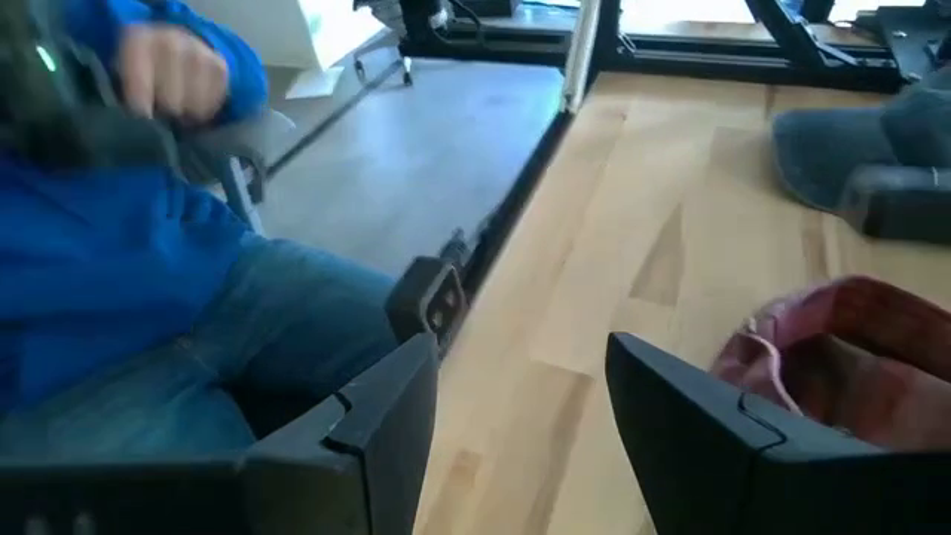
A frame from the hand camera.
how far to strafe and how far to raise or lower to aim at the brim
Answer in mm. Format: JSON Use signs: + is right and down.
Answer:
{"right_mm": 260, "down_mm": -18}
Does the TCP fall short of the brim after 510 mm along its heading? Format: JSON
Answer:
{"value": false}
